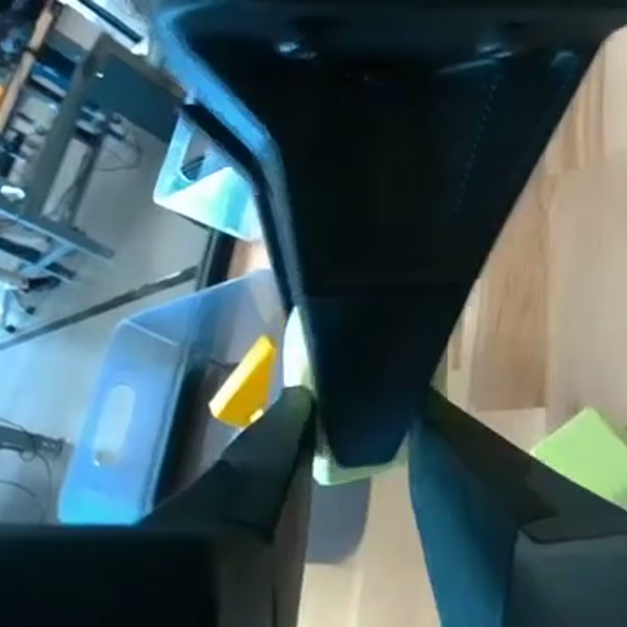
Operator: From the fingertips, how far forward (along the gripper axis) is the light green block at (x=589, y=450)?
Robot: 6.9 centimetres
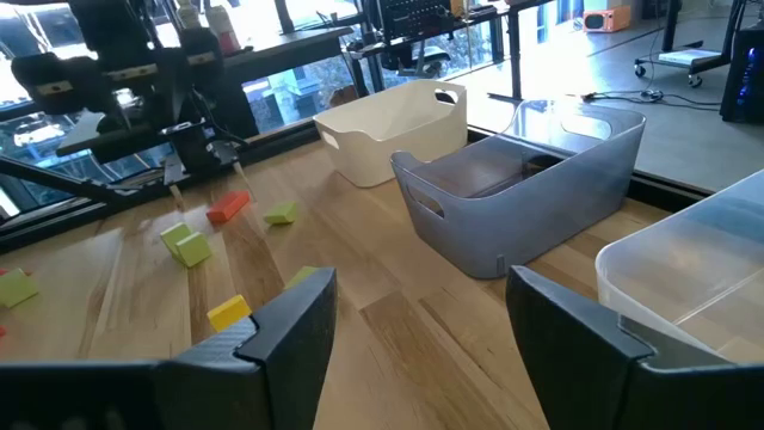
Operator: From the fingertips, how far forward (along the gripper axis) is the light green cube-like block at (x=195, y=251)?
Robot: 29.7 centimetres
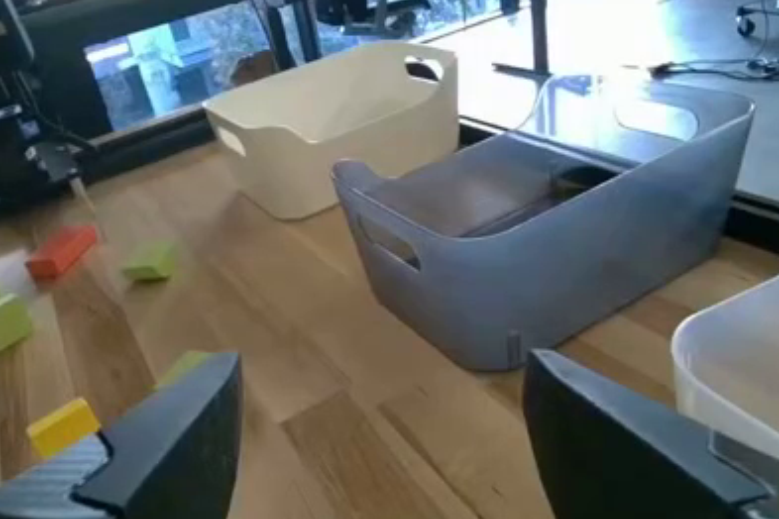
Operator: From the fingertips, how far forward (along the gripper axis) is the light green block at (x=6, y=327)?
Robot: 29.6 centimetres
